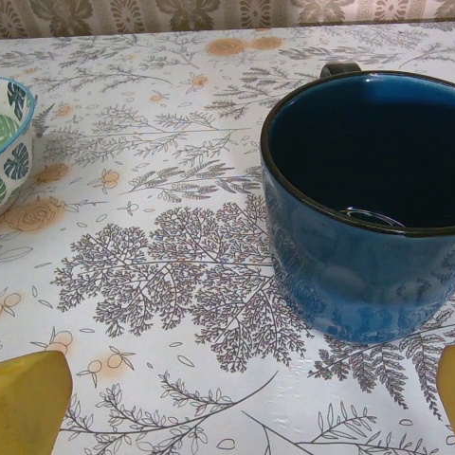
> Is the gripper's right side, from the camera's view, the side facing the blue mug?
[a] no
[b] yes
[b] yes
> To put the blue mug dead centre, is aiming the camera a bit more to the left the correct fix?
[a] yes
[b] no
[b] no
